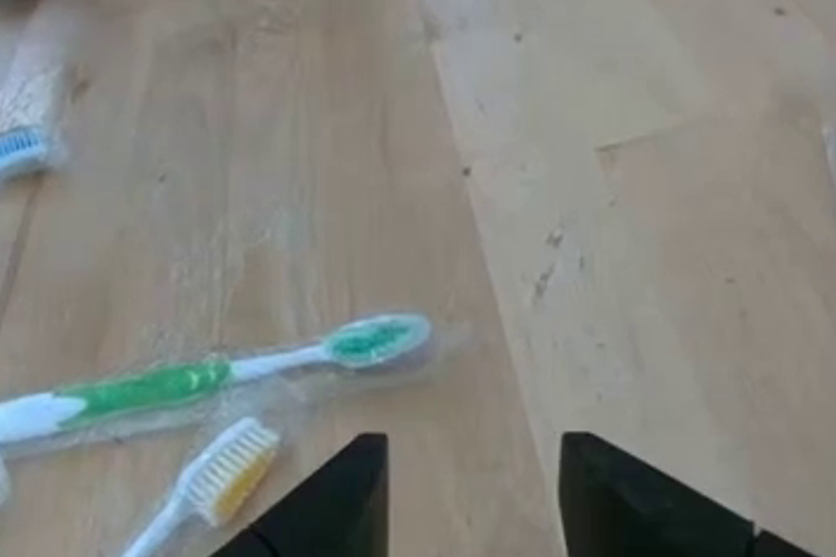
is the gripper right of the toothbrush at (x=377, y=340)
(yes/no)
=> Yes.
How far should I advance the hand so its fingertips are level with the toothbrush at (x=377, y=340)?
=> 11.7 cm.
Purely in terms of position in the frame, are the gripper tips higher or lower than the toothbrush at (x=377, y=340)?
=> Lower.
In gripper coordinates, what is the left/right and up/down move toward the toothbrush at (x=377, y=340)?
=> Left 1.7 cm and down 2.7 cm.
